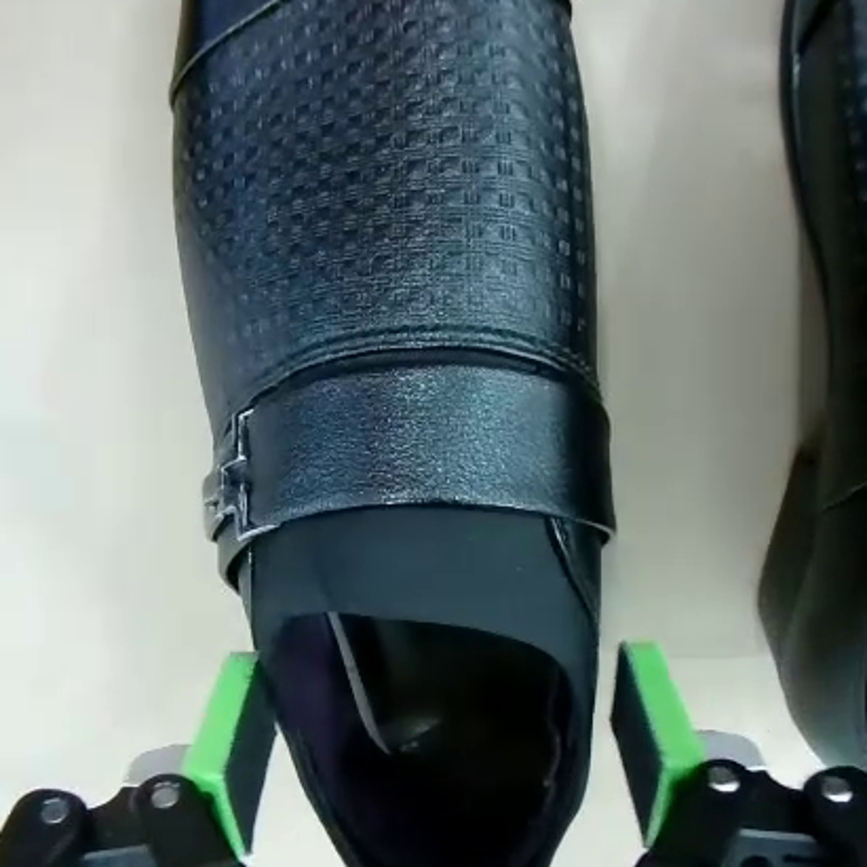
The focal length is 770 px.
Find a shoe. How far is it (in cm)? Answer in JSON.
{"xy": [382, 180], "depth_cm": 12.3}
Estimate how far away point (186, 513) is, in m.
0.22
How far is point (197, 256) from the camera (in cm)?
14.6
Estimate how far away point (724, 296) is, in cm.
18.9
